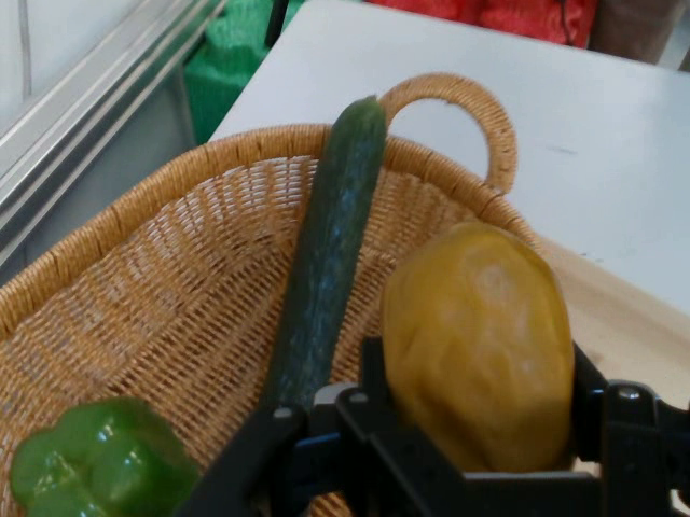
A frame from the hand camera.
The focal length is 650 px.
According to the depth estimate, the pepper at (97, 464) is 10.7 in from the camera.
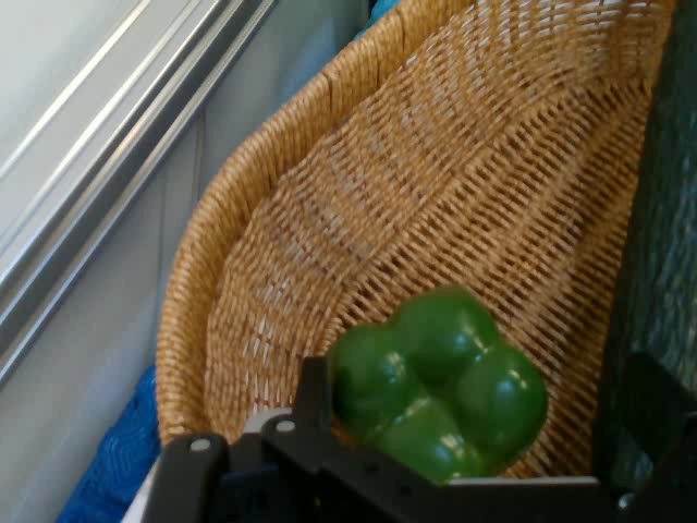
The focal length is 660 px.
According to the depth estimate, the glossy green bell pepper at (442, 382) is 7.2 in from the camera.
